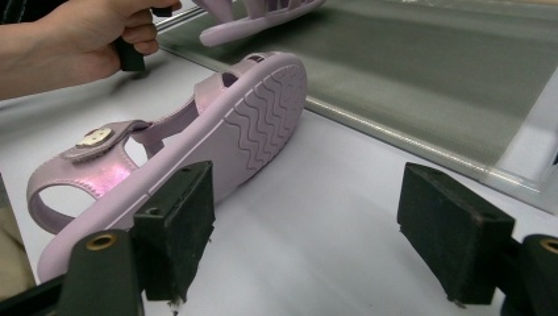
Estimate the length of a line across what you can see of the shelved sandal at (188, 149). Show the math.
Actual size: about 16.1 cm
Endpoints: (37, 223), (306, 92)
Size in the image = sqrt((306 - 37)^2 + (223 - 92)^2) = 299 px
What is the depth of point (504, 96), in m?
0.209
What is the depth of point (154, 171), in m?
0.122
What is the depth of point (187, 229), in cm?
7.5
